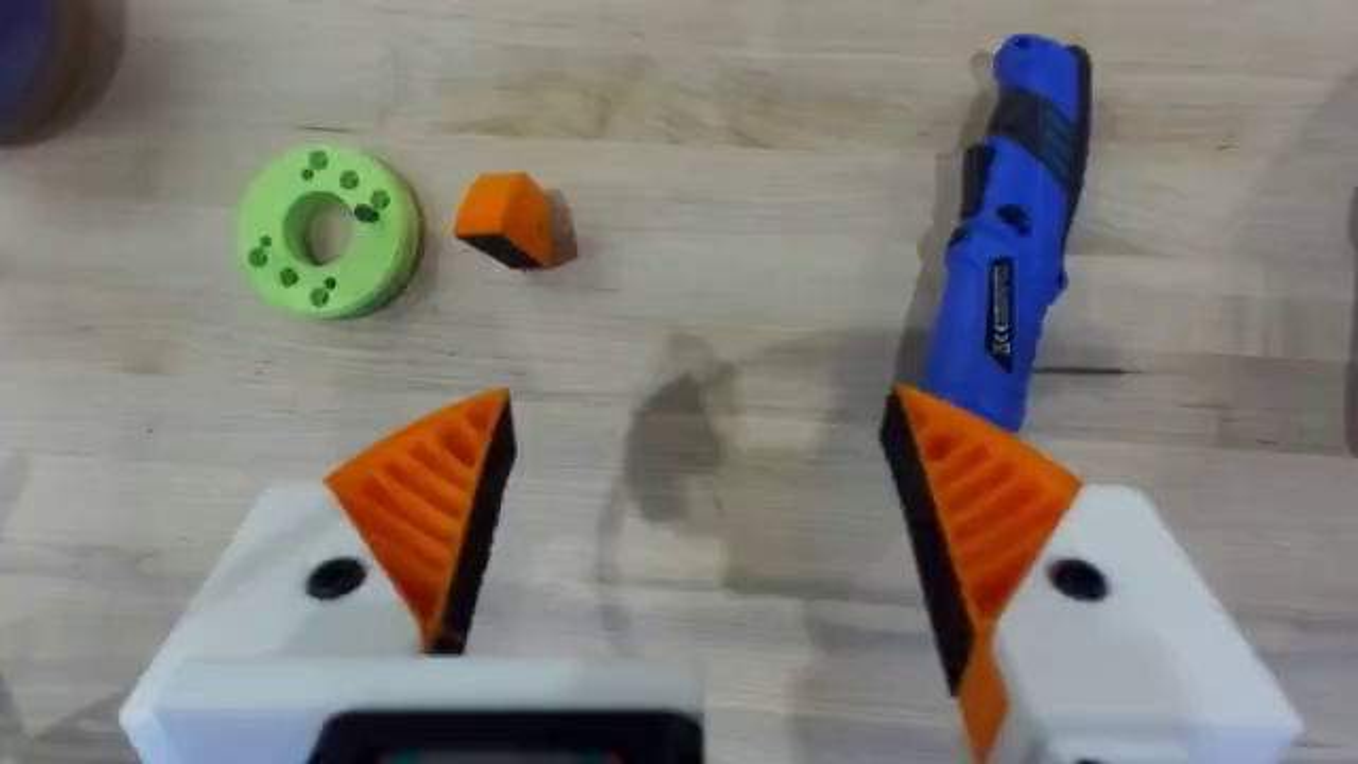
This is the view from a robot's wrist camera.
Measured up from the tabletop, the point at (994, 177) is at 3.4 cm.
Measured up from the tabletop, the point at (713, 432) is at 0.0 cm.
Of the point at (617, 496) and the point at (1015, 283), the point at (1015, 283) is higher.
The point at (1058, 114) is 3.7 cm above the tabletop.
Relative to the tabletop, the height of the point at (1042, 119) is 3.6 cm.
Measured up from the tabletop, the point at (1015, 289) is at 4.3 cm.
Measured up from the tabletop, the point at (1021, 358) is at 4.2 cm.
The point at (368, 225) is 2.2 cm above the tabletop.
